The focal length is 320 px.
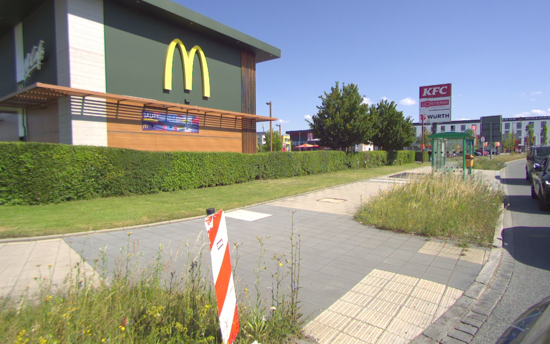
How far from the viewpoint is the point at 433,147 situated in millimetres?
17970

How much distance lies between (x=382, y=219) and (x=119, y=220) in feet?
18.8

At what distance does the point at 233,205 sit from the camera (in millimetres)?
8999

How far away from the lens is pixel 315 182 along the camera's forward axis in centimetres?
1519

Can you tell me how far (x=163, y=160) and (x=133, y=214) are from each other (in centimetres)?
419

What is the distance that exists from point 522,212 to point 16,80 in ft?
83.4

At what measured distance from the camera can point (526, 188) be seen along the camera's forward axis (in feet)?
49.9

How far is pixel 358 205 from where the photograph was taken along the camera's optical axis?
915 centimetres

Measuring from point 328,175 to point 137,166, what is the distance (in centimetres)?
1121

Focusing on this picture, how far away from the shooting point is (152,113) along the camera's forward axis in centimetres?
1746

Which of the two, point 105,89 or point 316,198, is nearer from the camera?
point 316,198

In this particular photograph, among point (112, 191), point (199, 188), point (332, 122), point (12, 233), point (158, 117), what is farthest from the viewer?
point (332, 122)

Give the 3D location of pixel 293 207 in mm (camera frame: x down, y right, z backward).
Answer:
(950, 522, -9019)

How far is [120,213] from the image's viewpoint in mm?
7508

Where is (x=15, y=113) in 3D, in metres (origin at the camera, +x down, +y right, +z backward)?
(-3.46, -15.86, -18.96)

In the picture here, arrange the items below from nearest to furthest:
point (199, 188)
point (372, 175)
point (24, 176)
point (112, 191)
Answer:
point (24, 176) → point (112, 191) → point (199, 188) → point (372, 175)

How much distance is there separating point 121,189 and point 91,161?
1.30 metres

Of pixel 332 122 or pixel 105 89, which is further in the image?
pixel 332 122

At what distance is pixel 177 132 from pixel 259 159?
20.5 feet

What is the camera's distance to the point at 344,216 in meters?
7.87

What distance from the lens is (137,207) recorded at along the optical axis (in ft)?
26.9

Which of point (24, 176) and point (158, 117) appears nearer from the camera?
point (24, 176)

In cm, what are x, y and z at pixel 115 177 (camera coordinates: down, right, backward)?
(19, -519, -1019)
